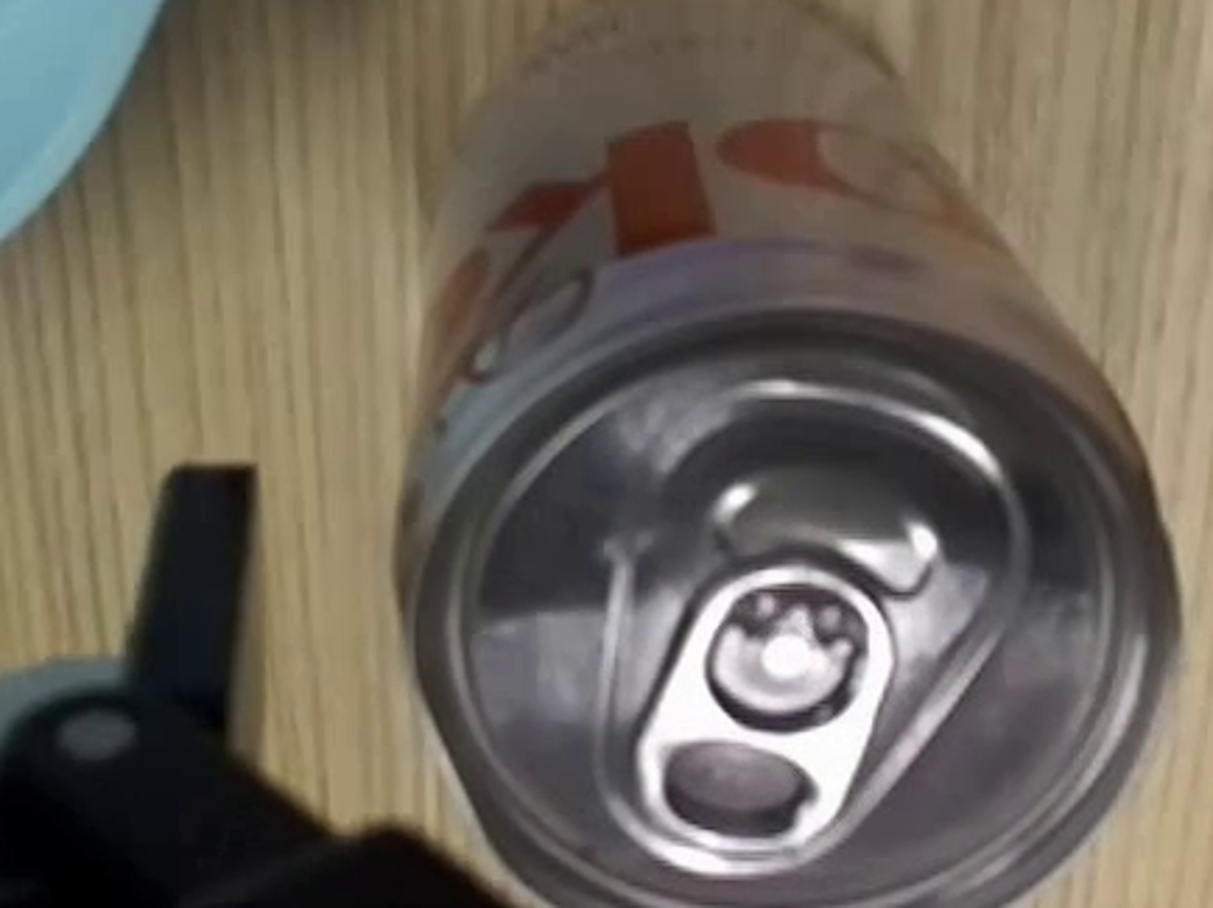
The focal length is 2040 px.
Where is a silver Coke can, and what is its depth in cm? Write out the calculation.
Position in the image: (786, 571)
Endpoints: (432, 712), (1036, 289)
Apparent size = √((1036 − 432)² + (712 − 289)²) = 737 px
Physical size ≈ 5.5 cm
Depth = focal length × physical size / apparent size = 2040 × 5.5 / 737 = 15.2 cm
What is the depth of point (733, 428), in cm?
14.5
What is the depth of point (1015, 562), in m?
0.15
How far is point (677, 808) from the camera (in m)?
0.15
